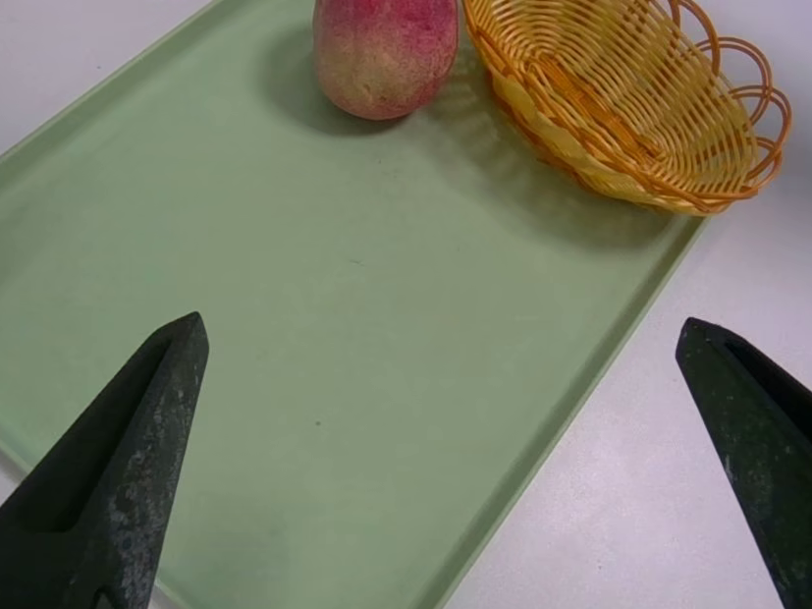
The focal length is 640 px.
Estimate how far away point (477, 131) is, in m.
0.337
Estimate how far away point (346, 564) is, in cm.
25.9
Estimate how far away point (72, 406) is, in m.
0.260
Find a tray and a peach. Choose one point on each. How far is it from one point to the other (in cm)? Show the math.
Tray: pixel (420, 286), depth ~ 30.4 cm
Peach: pixel (385, 40), depth ~ 27.4 cm
Offset in the image plane ~ 10.5 cm
Depth offset = 30.4 - 27.4 = 3.0 cm
Total distance = sqrt(offset in the image plane**2 + depth offset**2) = sqrt(10.5**2 + 3.0**2) = 10.9 cm
